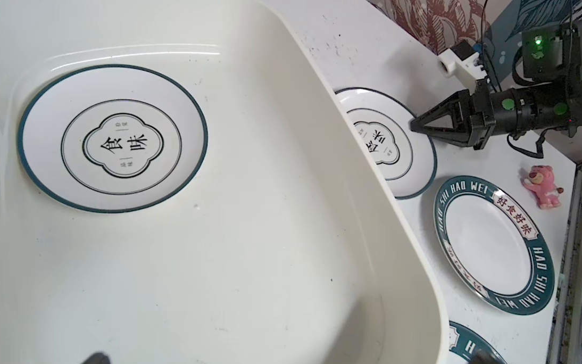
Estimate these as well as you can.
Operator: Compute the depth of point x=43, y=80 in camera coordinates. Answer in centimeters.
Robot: 38.0 centimeters
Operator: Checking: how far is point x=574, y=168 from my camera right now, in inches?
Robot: 25.9 inches
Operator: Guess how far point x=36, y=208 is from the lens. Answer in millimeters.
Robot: 322 millimeters
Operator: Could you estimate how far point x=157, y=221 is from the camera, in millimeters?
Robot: 358 millimeters
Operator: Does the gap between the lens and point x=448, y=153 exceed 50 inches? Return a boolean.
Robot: False
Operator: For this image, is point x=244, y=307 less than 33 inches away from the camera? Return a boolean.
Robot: True
